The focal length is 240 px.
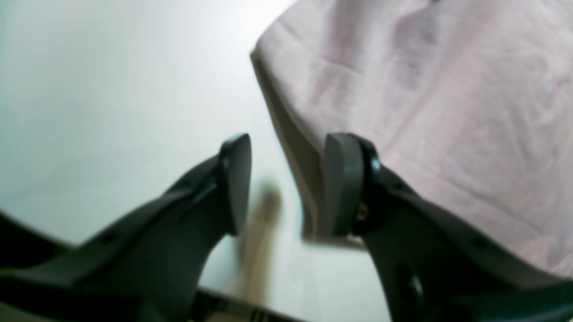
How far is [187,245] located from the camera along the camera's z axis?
0.251 feet

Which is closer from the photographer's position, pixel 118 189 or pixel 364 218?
pixel 364 218

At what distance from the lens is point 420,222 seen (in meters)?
0.068

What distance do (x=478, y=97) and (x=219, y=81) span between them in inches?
8.91

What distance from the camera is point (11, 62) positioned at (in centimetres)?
11.8

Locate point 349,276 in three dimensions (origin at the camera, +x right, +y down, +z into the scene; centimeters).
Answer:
(4.6, 8.8, 19.0)

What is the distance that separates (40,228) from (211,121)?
0.345 feet

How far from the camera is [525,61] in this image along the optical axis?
0.237 meters

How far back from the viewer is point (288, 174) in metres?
0.168

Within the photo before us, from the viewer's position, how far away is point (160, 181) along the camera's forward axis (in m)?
0.143

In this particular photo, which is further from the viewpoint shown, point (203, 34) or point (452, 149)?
point (452, 149)

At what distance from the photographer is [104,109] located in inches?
5.18

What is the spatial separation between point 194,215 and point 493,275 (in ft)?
0.257

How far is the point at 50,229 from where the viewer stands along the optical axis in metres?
0.127

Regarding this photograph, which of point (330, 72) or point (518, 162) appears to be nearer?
point (330, 72)

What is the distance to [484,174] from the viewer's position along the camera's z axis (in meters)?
0.228

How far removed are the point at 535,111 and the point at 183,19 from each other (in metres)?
0.334

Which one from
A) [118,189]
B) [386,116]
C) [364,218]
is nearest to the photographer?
[364,218]

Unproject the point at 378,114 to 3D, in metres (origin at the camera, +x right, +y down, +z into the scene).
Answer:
(0.066, -0.038, 0.186)

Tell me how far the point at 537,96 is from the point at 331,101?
9.38 inches

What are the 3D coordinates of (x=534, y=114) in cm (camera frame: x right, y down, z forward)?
(25.1, -5.0, 24.7)

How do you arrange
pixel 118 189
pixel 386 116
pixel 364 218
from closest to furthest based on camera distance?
pixel 364 218 < pixel 118 189 < pixel 386 116

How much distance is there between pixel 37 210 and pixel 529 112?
40.1 centimetres
